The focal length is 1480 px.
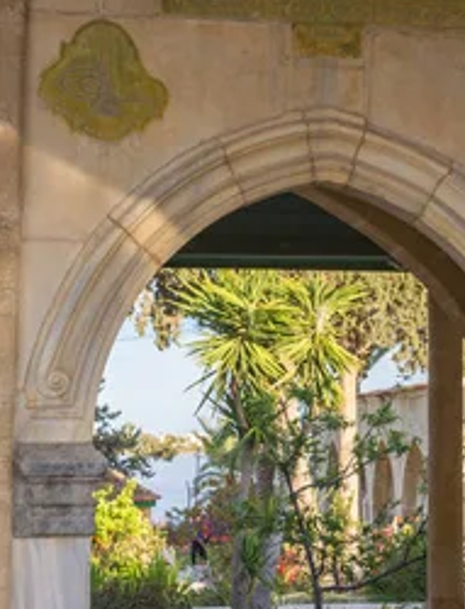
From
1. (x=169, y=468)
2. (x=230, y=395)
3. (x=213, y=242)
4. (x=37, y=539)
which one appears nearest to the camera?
(x=37, y=539)

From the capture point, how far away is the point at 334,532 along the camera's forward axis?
11198mm

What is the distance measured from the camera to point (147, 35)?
4.41 m

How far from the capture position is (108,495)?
1660 cm

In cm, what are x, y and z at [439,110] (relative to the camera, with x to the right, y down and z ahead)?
(62, -58, 447)

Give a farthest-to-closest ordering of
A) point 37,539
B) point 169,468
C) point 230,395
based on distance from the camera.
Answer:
point 169,468 > point 230,395 > point 37,539

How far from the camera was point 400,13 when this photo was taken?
14.8 feet

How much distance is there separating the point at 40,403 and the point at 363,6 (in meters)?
1.53

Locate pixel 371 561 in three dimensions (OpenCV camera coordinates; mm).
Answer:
(1094, 2029, 11620)

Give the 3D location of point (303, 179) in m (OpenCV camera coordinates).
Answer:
(0.21, -0.38, 4.51)

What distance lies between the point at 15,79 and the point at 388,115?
109cm

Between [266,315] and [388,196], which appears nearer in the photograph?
[388,196]

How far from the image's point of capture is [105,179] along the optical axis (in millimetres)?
4341

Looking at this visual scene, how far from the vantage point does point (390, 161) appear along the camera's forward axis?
175 inches

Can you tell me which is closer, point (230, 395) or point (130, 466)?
point (230, 395)

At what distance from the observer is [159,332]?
1737cm

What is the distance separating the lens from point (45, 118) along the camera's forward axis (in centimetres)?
434

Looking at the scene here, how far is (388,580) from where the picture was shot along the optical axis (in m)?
12.3

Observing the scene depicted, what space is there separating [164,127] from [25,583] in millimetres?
1365

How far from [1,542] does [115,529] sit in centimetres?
1059

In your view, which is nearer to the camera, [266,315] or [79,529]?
[79,529]

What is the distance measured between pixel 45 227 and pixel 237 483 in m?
8.86

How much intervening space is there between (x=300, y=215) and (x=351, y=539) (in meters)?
3.53
